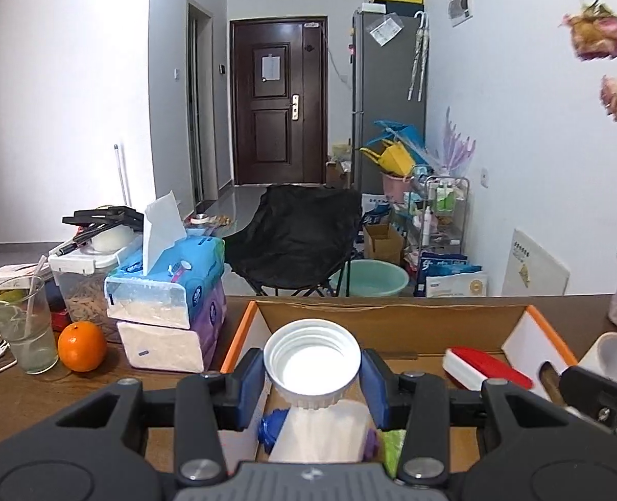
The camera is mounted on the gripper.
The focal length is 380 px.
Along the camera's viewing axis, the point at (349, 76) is 417 centimeters out.
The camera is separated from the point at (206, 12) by 324 centimeters.
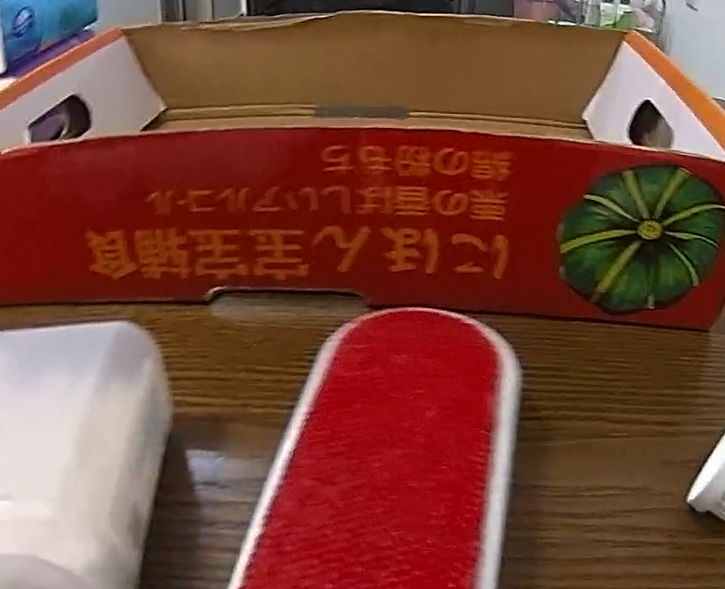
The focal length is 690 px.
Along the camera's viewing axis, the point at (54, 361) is 17 centimeters out.
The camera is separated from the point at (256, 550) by 12 centimeters.
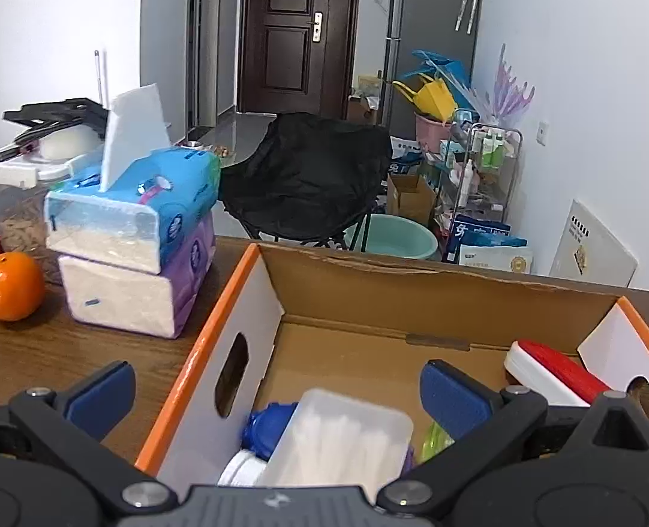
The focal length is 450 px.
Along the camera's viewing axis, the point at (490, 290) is 35 centimeters out.
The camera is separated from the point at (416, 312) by 36 centimeters.
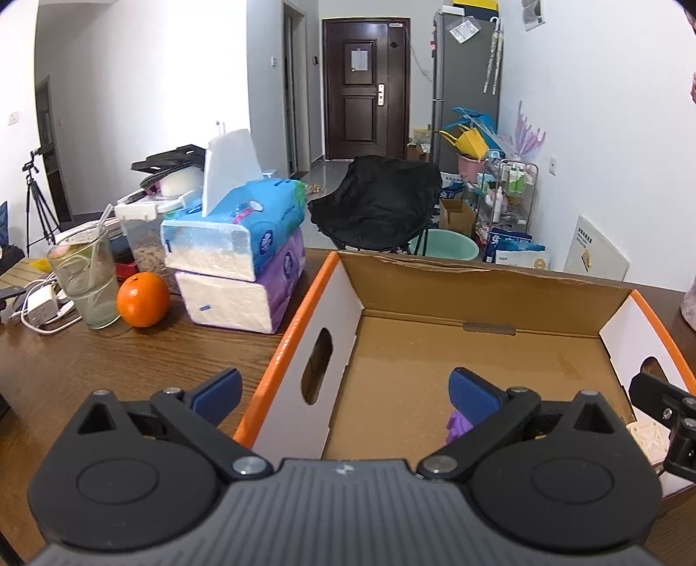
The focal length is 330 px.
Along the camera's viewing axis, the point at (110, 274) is 31 centimeters out.
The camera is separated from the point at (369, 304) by 33 centimeters.
